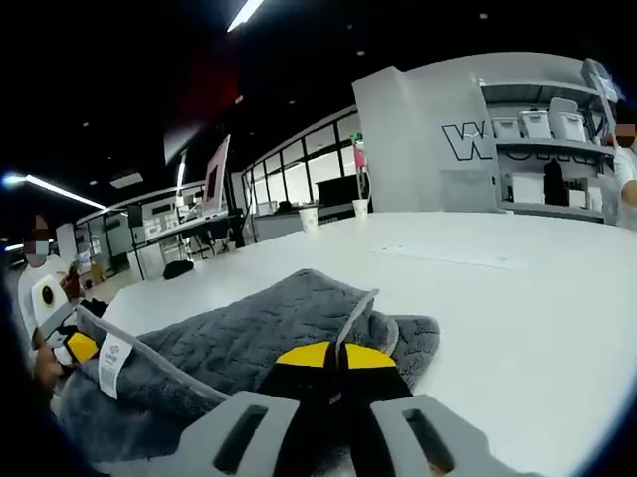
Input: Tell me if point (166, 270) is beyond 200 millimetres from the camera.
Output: yep
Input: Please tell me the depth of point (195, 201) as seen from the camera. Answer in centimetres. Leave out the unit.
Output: 490.0
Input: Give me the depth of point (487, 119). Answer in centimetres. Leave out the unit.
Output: 116.0
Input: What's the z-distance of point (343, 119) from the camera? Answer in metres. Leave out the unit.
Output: 3.444
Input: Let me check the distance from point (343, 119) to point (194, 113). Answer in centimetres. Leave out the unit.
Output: 363.3
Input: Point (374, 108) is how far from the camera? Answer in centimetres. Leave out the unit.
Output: 229.9
